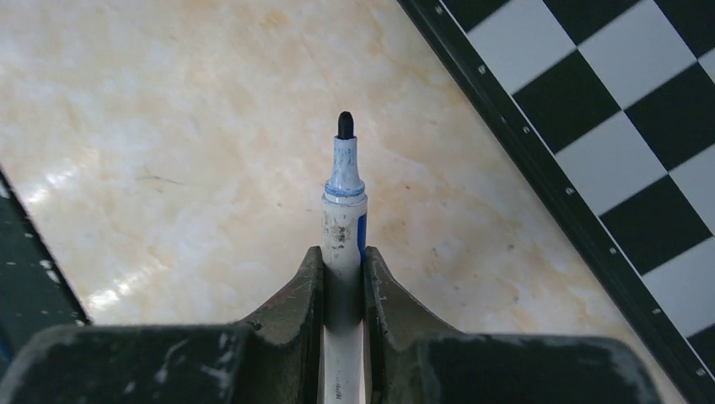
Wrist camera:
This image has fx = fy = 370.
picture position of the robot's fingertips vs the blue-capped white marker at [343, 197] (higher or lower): Lower.
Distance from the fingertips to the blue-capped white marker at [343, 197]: 41 millimetres.
